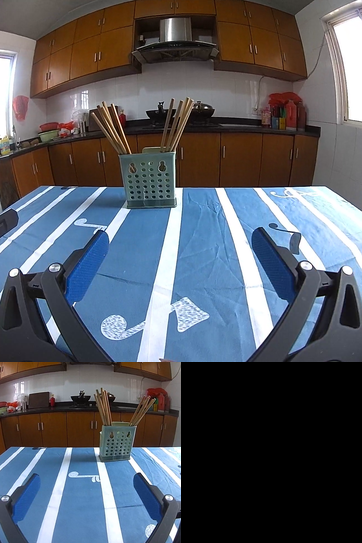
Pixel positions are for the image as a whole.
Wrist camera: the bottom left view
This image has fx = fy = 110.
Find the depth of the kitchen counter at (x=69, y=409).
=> 55.2 inches
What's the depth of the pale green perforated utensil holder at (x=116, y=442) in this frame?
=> 16.0 inches
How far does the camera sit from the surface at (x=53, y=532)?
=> 6.7 inches
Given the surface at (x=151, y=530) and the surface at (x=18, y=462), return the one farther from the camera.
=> the surface at (x=18, y=462)
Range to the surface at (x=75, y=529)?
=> 7.2 inches
